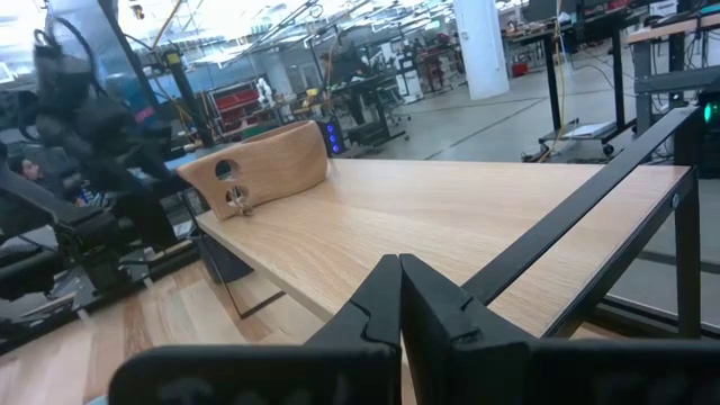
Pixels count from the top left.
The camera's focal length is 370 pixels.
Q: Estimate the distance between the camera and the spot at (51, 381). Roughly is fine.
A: Depth: 471 millimetres.
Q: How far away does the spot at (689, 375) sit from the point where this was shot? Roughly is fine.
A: Close to 35 millimetres.
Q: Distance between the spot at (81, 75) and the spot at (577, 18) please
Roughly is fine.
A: About 3178 millimetres, straight-line.
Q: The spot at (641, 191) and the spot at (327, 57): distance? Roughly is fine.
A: Just about 4236 millimetres.
